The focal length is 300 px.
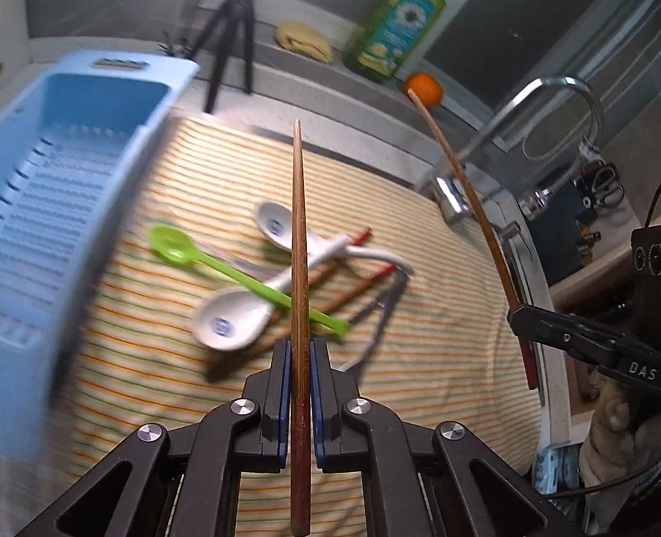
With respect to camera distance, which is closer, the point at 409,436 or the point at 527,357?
the point at 409,436

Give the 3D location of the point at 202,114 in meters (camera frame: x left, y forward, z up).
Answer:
(0.162, 0.333, 0.203)

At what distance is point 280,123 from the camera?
1.316 feet

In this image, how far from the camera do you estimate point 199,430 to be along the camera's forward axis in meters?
0.065

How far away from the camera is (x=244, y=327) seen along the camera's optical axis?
20.5cm

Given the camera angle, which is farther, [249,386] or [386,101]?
[386,101]

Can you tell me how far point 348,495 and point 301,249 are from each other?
0.636ft

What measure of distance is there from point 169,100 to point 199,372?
0.228 m

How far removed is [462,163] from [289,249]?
0.294 metres

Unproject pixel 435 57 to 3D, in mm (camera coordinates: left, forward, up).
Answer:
(-239, 511, 452)

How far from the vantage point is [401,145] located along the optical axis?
20.70 inches

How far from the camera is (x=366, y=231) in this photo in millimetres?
314

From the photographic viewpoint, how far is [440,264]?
36.2cm

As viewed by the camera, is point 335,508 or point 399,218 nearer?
point 335,508

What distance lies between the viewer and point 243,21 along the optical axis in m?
0.281

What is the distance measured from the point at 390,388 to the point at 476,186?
55.8 centimetres

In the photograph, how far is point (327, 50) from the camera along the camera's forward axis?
0.376 metres

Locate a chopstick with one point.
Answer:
(299, 237)
